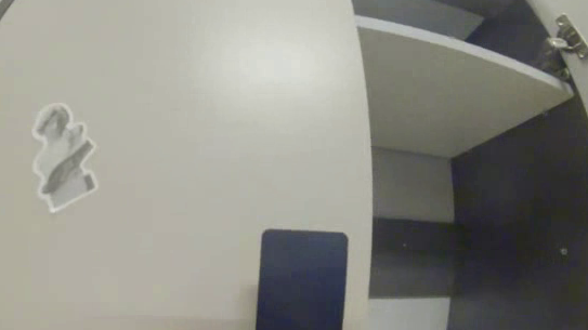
Looking through the camera, point (2, 144) is about six inches away.
Out of point (384, 30) and point (132, 28), closest to the camera is point (132, 28).
Along the camera's viewing axis, point (42, 95) is six inches out.
